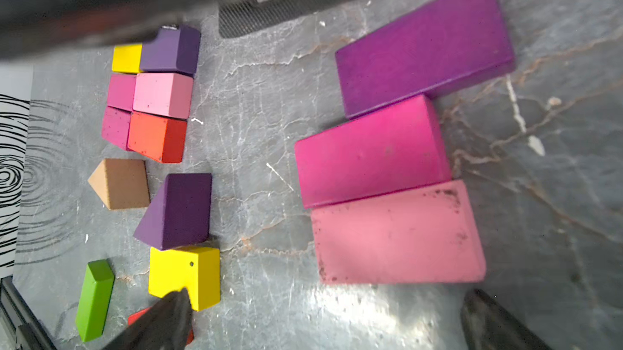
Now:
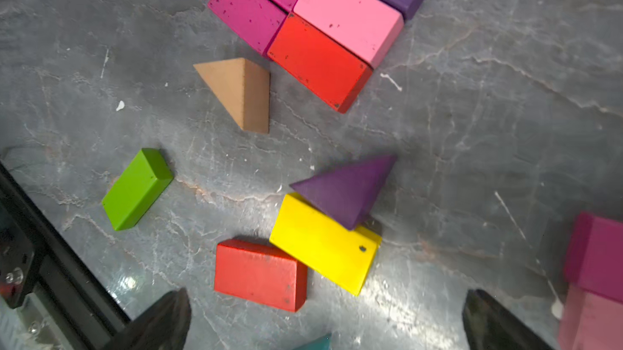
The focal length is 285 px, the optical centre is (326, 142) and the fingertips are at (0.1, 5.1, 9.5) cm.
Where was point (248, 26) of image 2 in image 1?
[117, 136]
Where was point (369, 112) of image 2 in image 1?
[192, 151]
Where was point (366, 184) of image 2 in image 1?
[162, 204]
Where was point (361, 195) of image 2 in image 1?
[161, 215]
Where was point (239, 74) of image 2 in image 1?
[103, 170]
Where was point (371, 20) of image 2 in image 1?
[163, 87]
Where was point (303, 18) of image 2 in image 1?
[137, 110]
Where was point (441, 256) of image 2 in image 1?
[254, 241]
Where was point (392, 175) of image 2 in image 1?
[213, 191]
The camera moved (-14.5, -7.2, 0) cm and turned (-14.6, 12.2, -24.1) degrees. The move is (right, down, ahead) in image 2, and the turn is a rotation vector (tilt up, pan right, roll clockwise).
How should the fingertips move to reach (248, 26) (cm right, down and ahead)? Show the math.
Match in image 1: (117, 136)
Lens distortion: small
Without the rotation = (117, 136) rotated by (14.6, -12.2, 24.1) degrees = (26, -77)
Disparity in x = 26 − 248 = -222 px
Pixels from centre = 26 − 326 = -300 px
Depth = (focal length × move right − pixels from centre × move ahead) / disparity = (285 × (-14.5) − (-300) × 0) / (-222) = (-4132.5 − 0) / (-222) = -4132.5 / (-222) = 18.6 cm
Right of the camera ≈ -5.1 cm
Down from the camera ≈ -7.0 cm
Offset = (right, down, depth) − fingertips = (-5.1, -7.0, 18.6) − (0.1, 5.1, 9.5) = (-5.2, -12.1, 9.1) cm
Between the fingers? no
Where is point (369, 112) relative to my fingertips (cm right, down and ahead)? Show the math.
Match in image 1: (192, 151)
Lens distortion: small
Without the rotation = (192, 151) rotated by (14.6, -12.2, 24.1) degrees = (126, -7)
Disparity in x = 126 − 369 = -243 px
Pixels from centre = 126 − 326 = -200 px
Depth = (focal length × move right − pixels from centre × move ahead) / disparity = (285 × (-14.5) − (-200) × 0) / (-243) = (-4132.5 − 0) / (-243) = -4132.5 / (-243) = 17.0 cm
Right of the camera = (x − centre x) × depth / focal length = (369 − 326) × 17.0 / 285 = 2.6 cm
Down from the camera = (y − centre y) × depth / focal length = (112 − 142) × 17.0 / 285 = -1.8 cm
Offset = (right, down, depth) − fingertips = (2.6, -1.8, 17.0) − (0.1, 5.1, 9.5) = (2.5, -6.9, 7.5) cm
Between the fingers? no
